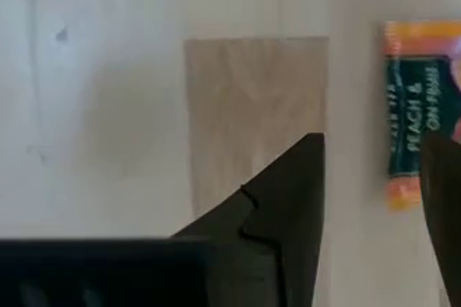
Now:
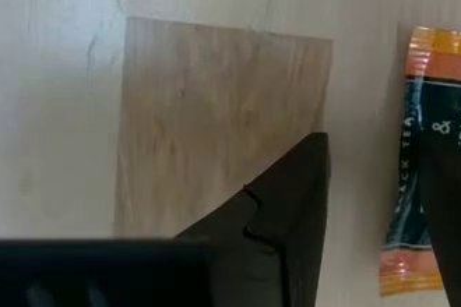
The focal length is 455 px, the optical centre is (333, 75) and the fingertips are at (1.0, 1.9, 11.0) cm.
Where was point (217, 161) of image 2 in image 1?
[257, 135]
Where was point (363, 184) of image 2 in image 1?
[366, 133]
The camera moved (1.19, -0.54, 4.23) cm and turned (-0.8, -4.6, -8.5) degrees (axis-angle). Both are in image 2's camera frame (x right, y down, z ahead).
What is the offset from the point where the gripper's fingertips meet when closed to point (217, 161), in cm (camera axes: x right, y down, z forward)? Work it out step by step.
Same point in image 1: (257, 135)
Lens distortion: small
Corrected for the turn = (257, 135) rotated by (0.8, 4.6, 8.5) degrees = (287, 119)
Disparity in x = 287 - 217 = 70 px
Pixels from centre = 287 - 333 = -46 px
Depth = (focal length × move right - pixels from centre × move ahead) / disparity = (455 × 1.19 - (-46) × 4.23) / 70 = (541.45 - (-194.58)) / 70 = 736.03 / 70 = 10.5 cm
Right of the camera = (x - centre x) × depth / focal length = (217 - 333) × 10.5 / 455 = -2.7 cm
Down from the camera = (y - centre y) × depth / focal length = (161 - 75) × 10.5 / 455 = 2.0 cm
From the fingertips = (right, down, depth) - fingertips = (-2.7, 2.0, 10.5) - (1.0, 1.9, 11.0) = (-3.7, 0.1, -0.5) cm
Would closing now pinch that exact spot? maybe
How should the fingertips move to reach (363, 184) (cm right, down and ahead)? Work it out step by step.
Same point in image 1: (366, 133)
Lens distortion: small
Corrected for the turn = (366, 133) rotated by (0.8, 4.6, 8.5) degrees = (394, 134)
Disparity in y = 134 - 184 = -50 px
Pixels from centre = 134 - 75 = 59 px
Depth = (focal length × move down - pixels from centre × move ahead) / disparity = (455 × (-0.54) - 59 × 4.23) / (-50) = (-245.7 - 249.57) / (-50) = -495.27 / (-50) = 9.9 cm
Right of the camera = (x - centre x) × depth / focal length = (363 - 333) × 9.9 / 455 = 0.7 cm
Down from the camera = (y - centre y) × depth / focal length = (184 - 75) × 9.9 / 455 = 2.4 cm
From the fingertips = (right, down, depth) - fingertips = (0.7, 2.4, 9.9) - (1.0, 1.9, 11.0) = (-0.3, 0.5, -1.1) cm
Would closing now pinch that exact spot? yes
